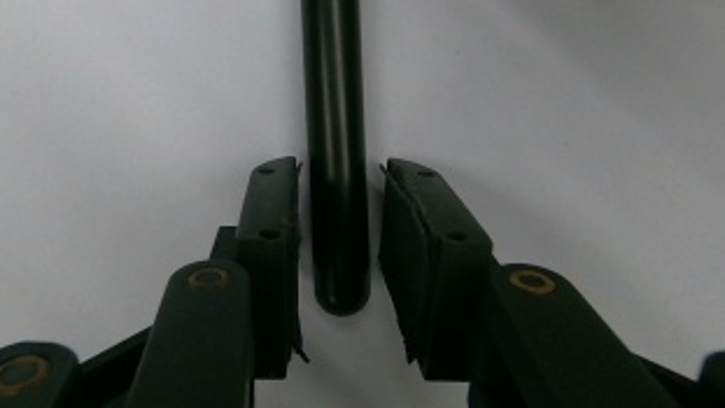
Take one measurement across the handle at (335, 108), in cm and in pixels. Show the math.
Real size ≈ 1.0 cm
Edges: (305, 110), (361, 108)
Size in the image = √((361 − 305)² + (110 − 108)²) = 56 px
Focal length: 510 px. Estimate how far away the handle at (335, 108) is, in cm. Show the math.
Depth = focal length × real size ÷ size in the image = 510 × 1.0 ÷ 56 = 9.1 cm
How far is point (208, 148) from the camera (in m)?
0.11
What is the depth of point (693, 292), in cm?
11.1
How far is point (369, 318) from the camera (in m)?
0.12
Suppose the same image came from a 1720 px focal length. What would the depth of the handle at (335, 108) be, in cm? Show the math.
Depth = focal length × real size ÷ size in the image = 1720 × 1.0 ÷ 56 = 30.7 cm
